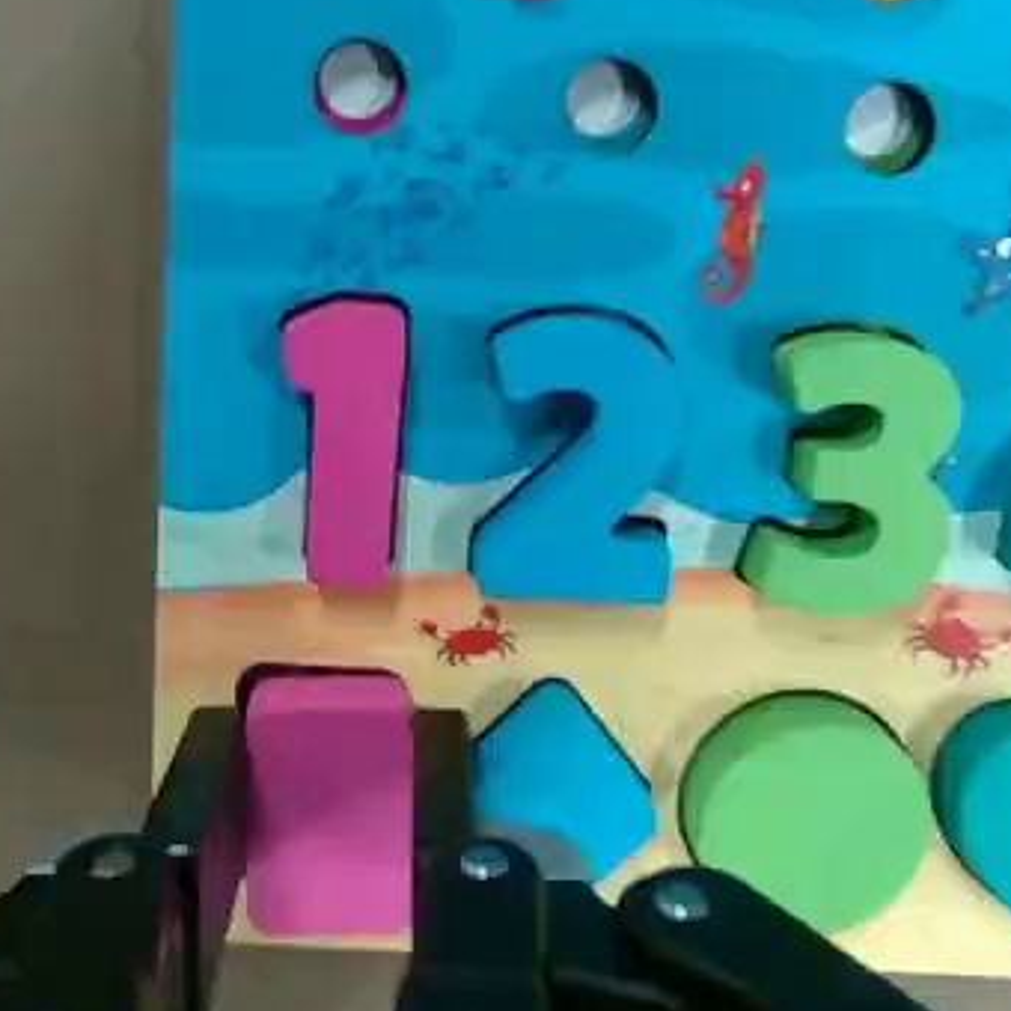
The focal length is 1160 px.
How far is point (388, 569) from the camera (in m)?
0.16
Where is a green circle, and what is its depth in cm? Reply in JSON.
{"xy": [801, 795], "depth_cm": 16.0}
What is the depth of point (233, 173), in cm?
14.8
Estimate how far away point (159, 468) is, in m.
0.16
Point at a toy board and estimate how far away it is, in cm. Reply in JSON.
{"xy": [756, 245], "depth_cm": 15.1}
